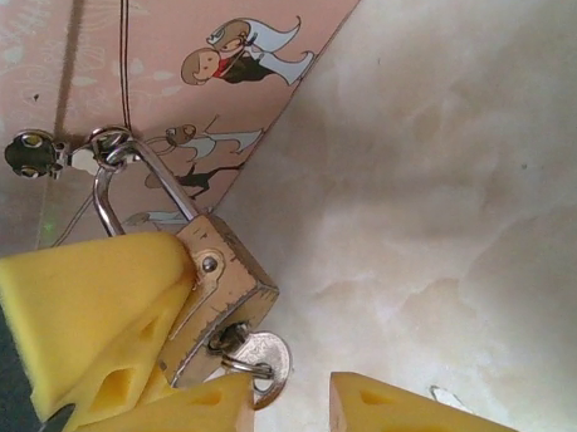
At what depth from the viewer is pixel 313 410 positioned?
0.548 ft

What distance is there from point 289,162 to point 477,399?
0.092 metres

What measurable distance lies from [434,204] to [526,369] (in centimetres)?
4.1

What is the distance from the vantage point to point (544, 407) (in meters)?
0.098

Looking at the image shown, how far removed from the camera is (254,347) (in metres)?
0.105

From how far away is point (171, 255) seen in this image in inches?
4.08

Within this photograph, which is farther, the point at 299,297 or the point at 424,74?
the point at 299,297

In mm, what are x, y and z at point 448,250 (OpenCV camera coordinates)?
(37, 8, 115)

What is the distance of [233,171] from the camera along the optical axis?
0.194 meters

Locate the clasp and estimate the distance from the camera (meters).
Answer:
(38, 151), 0.140 meters

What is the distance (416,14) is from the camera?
117 mm

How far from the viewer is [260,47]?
0.135m

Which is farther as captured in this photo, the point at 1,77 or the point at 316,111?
the point at 316,111

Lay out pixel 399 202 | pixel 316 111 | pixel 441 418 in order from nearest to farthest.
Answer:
1. pixel 441 418
2. pixel 399 202
3. pixel 316 111

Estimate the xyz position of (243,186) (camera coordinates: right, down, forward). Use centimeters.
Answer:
(-1.8, -1.2, 19.6)

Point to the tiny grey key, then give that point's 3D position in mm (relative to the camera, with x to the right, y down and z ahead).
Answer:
(263, 366), at (-5, 31, 102)

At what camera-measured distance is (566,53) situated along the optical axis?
0.089 metres

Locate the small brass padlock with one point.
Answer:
(221, 279)

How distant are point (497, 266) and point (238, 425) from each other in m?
0.064
